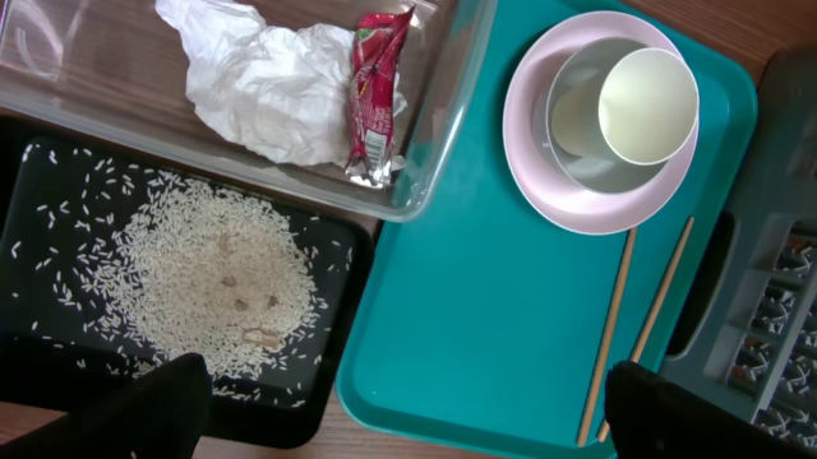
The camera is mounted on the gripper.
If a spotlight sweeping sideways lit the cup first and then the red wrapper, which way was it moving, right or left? left
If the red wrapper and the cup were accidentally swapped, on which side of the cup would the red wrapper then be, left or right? right
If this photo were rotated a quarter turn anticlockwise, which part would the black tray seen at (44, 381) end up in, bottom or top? bottom
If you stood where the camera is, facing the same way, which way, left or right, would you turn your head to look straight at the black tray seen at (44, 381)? left
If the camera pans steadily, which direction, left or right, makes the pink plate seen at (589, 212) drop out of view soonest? left
